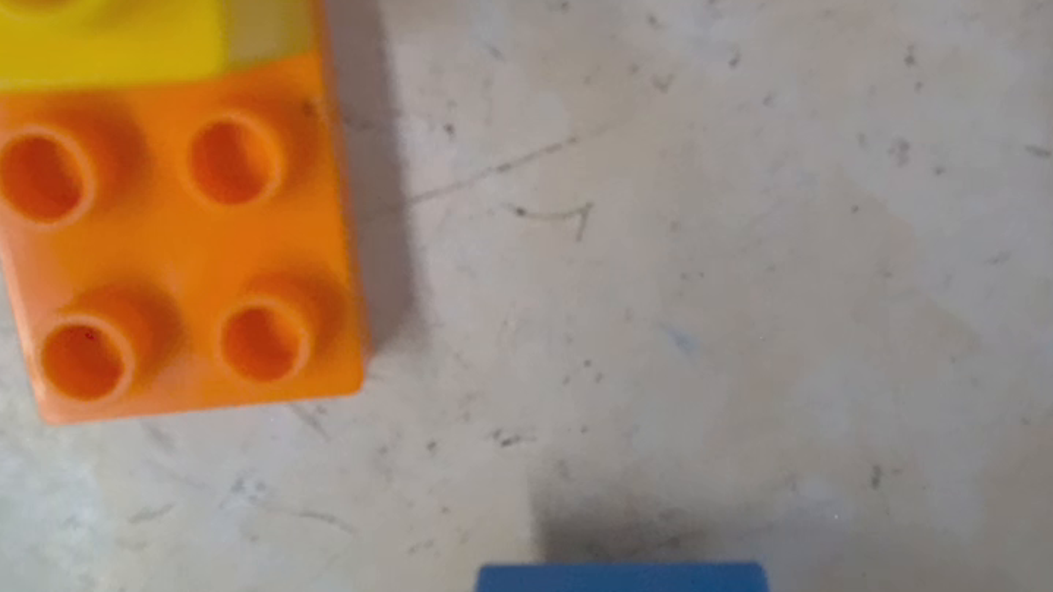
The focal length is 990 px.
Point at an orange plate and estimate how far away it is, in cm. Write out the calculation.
Position in the image: (173, 222)
Edge pixels: (4, 267), (350, 221)
Size in pixels = √((350 - 4)² + (267 - 221)²) = 349 px
True size ≈ 3.0 cm
Depth = focal length × true size / size in pixels = 990 × 3.0 / 349 = 8.5 cm
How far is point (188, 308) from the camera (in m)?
0.09
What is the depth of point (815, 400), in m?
0.12
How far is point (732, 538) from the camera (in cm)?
12.0
